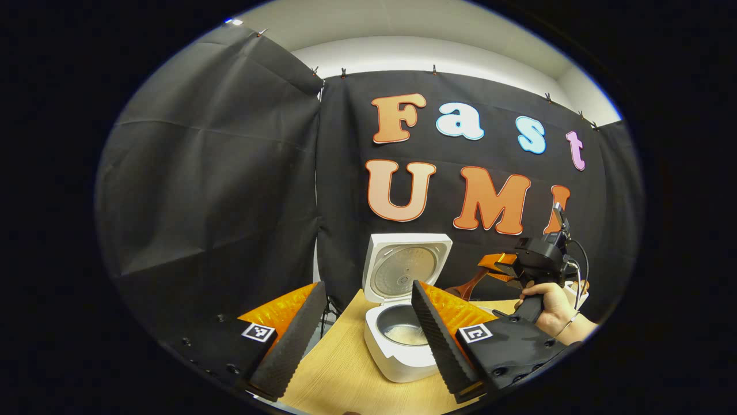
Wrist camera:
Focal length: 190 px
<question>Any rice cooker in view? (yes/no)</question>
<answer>yes</answer>
